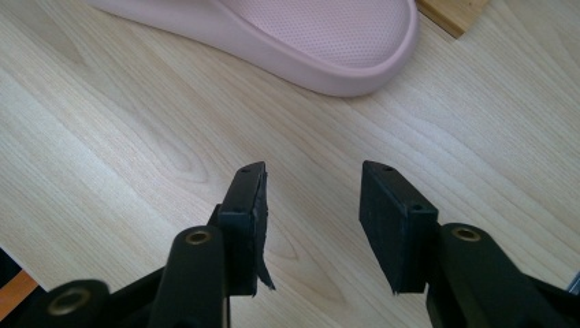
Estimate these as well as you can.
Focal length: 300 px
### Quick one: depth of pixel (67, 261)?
0.188 metres

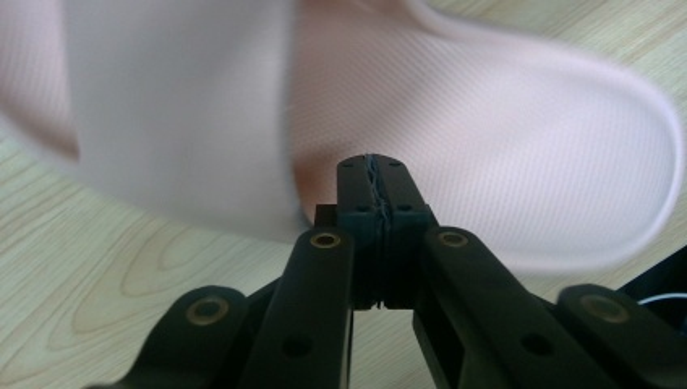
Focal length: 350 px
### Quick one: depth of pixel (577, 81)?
0.147 metres

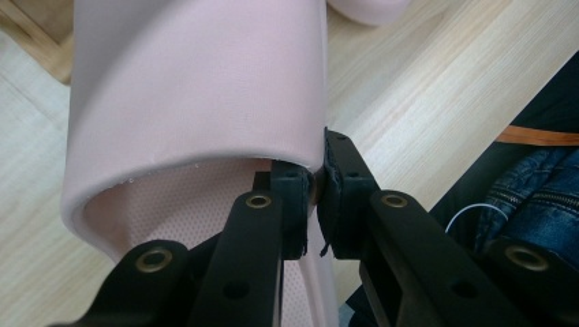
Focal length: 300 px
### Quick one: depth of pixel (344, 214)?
0.086 metres

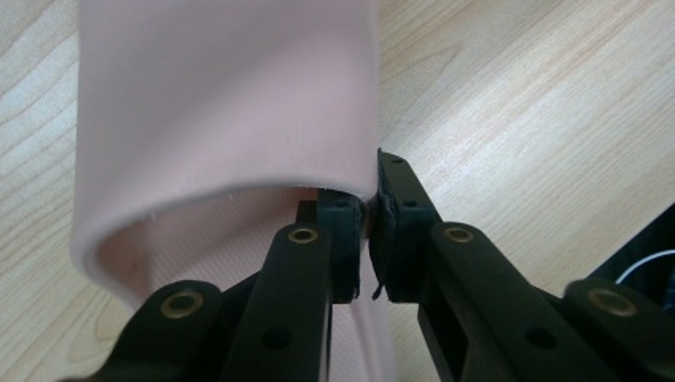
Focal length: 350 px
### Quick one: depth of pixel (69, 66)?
0.140 metres

